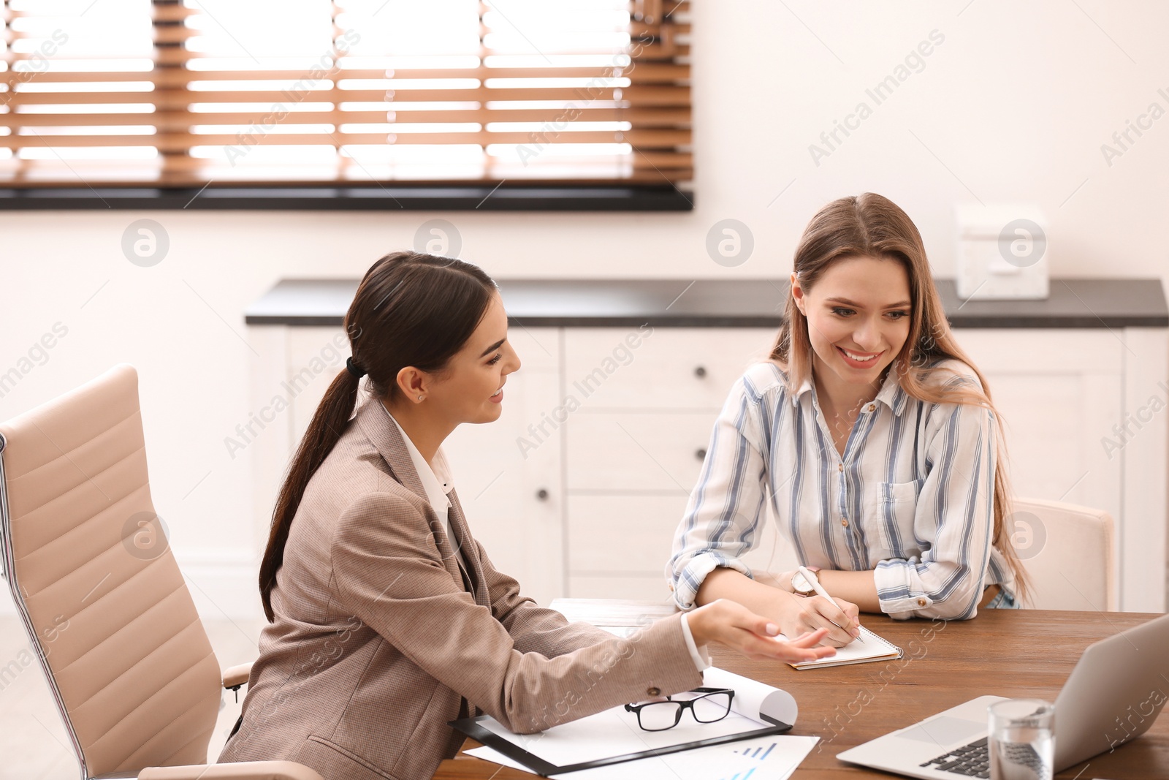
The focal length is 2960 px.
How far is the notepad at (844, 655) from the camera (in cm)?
444.0
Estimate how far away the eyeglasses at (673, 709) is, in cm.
427.5
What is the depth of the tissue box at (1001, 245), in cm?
612.8
